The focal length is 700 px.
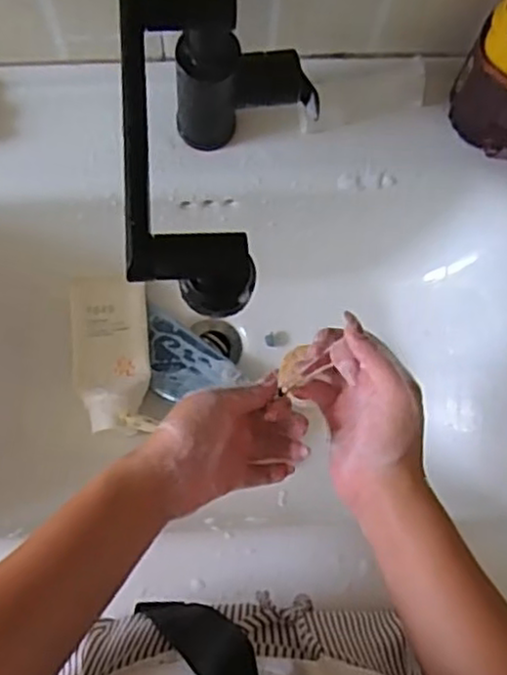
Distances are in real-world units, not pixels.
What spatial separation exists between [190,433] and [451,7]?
0.417 metres

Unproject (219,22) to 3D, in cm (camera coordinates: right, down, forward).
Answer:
(-2.3, -21.0, 46.7)

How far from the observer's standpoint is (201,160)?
61.4 centimetres

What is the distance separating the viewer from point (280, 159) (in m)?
0.615

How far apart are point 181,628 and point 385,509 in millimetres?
140

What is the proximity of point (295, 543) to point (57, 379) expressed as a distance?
0.907 feet

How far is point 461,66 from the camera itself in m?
0.625

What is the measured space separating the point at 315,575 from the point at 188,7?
1.354 feet

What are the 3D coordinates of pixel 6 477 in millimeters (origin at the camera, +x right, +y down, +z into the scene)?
(-220, 124, 612)

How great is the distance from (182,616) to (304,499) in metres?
0.214

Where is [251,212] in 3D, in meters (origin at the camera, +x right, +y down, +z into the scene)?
(-0.002, -0.115, 0.643)

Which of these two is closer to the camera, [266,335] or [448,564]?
[448,564]

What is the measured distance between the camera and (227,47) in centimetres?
49.0

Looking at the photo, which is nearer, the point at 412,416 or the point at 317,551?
the point at 412,416

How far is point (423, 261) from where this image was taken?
0.675 meters

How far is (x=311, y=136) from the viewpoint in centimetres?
61.6

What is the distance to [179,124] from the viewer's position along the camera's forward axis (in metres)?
0.603

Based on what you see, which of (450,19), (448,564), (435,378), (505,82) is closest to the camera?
(448,564)

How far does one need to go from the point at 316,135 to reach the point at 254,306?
0.181 meters

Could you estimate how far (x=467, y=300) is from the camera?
0.656m

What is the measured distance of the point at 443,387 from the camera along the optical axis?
663 millimetres

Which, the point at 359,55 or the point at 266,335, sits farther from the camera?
the point at 266,335

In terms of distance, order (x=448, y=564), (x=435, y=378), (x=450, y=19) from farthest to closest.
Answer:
(x=435, y=378) → (x=450, y=19) → (x=448, y=564)
